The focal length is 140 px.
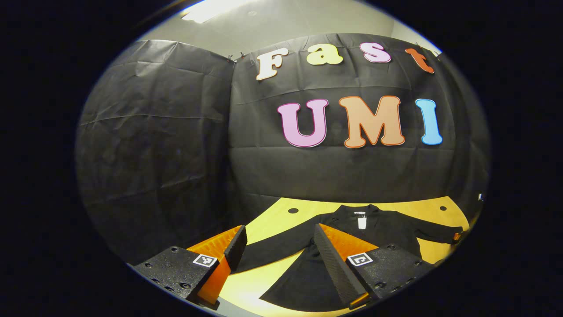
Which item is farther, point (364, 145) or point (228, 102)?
point (228, 102)

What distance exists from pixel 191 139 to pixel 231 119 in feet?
1.246

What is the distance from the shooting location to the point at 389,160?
55.1 centimetres

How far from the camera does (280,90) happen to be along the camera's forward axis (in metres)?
0.780

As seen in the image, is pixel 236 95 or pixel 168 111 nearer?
pixel 168 111

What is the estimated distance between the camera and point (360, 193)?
65.0 centimetres

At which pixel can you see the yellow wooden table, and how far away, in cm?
[273,216], 60.3 cm

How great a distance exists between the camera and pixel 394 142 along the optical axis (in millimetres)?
529

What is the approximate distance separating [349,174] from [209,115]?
3.094ft

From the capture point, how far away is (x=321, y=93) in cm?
66.5

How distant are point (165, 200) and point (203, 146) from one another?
1.393ft

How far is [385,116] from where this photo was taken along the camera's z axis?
0.523 meters

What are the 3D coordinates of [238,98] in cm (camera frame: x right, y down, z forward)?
(-32.8, -53.1, 92.9)

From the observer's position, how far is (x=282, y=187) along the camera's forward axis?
84.6cm

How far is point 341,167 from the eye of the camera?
2.242 ft

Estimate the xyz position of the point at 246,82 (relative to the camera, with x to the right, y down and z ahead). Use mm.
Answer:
(-268, -676, 895)

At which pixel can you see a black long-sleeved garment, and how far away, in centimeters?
(387,229), 33.7 centimeters

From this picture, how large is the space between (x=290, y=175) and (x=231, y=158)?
0.458 meters

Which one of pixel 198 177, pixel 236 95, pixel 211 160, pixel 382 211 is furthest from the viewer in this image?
pixel 236 95
